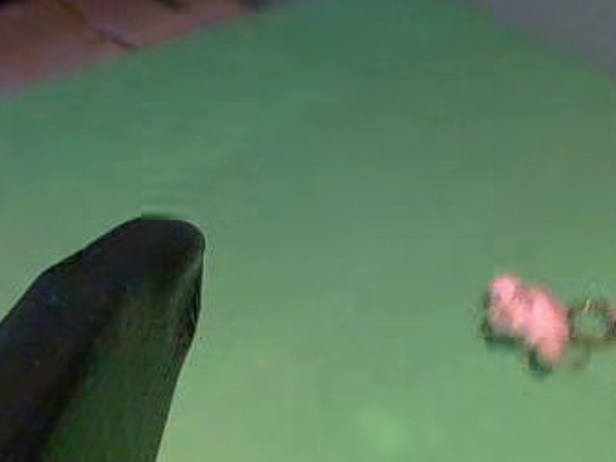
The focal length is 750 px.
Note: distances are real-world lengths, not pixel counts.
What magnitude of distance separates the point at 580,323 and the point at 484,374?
2.30 inches

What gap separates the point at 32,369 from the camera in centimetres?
6.8

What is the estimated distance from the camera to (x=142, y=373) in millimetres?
83

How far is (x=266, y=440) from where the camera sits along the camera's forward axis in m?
0.320

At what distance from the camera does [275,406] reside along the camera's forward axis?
33.3cm

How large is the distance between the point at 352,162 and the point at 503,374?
0.576ft

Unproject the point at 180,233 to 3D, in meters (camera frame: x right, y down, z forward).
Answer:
(-0.016, 0.000, 0.096)

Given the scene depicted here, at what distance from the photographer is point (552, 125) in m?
0.488

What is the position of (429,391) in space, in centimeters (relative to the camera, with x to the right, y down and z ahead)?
(5.5, 7.2, 33.4)

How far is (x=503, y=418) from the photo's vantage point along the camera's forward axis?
32.1 centimetres

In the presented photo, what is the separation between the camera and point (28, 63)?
2.633 feet

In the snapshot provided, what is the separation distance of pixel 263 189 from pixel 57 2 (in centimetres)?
56.4

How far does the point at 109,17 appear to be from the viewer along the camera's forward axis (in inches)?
33.60

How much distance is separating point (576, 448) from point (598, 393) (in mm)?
32

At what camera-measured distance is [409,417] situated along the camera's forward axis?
0.325 metres

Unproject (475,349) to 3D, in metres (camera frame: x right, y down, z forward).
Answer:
(0.079, 0.056, 0.348)
